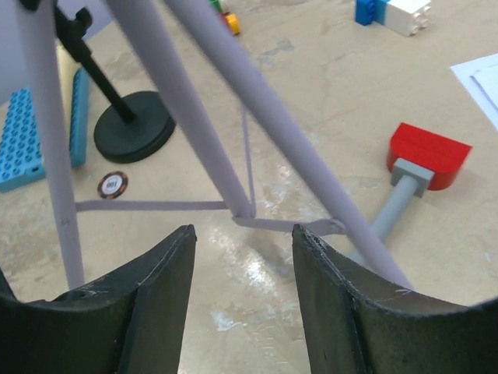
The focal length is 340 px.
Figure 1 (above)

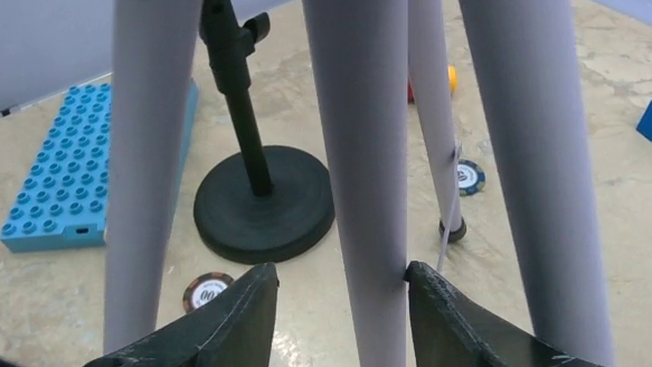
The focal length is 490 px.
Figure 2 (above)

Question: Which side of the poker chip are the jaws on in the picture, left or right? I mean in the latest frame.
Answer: left

